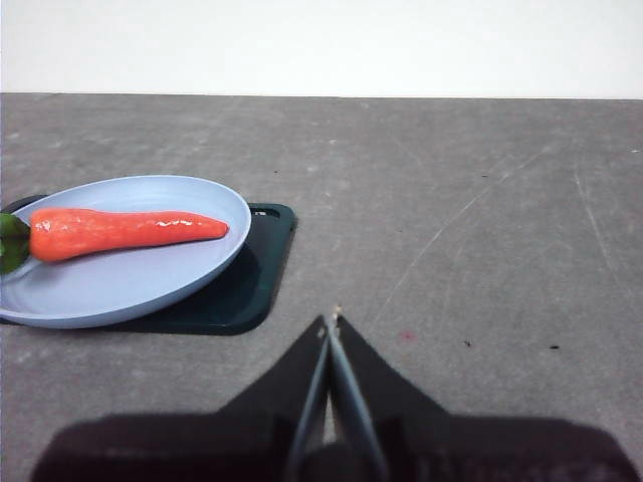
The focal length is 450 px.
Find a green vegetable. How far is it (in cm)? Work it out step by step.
Location: (14, 231)
Edges: (15, 216), (15, 269)
Apparent span = 269 - 216 = 53 px
Physical span ≈ 3.8 cm
Distance = focal length × physical span / apparent span = 450 × 3.8 / 53 = 32.3 cm
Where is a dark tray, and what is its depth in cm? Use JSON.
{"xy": [233, 305], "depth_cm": 30.6}
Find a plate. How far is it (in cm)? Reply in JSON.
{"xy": [111, 286], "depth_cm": 32.0}
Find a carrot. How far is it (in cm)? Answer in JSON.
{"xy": [65, 233], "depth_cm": 32.4}
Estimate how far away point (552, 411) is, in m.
0.24
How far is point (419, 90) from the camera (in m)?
0.73
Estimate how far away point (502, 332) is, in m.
0.29
